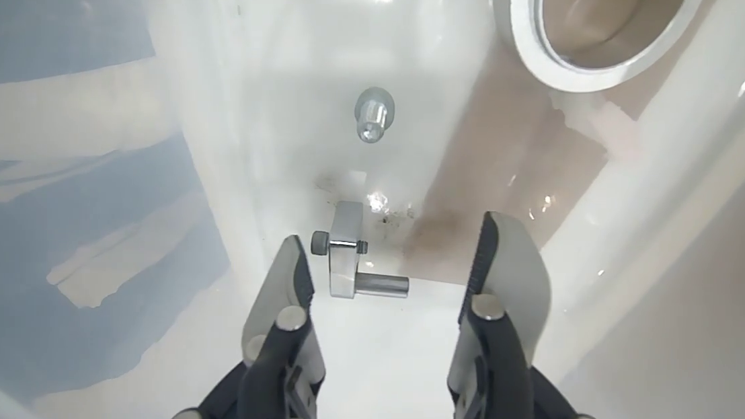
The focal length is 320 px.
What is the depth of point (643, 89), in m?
0.103
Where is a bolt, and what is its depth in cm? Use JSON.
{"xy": [375, 116], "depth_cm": 10.4}
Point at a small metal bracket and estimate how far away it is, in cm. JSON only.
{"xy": [347, 270], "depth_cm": 11.6}
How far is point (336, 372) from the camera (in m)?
0.236
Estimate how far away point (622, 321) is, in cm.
19.1
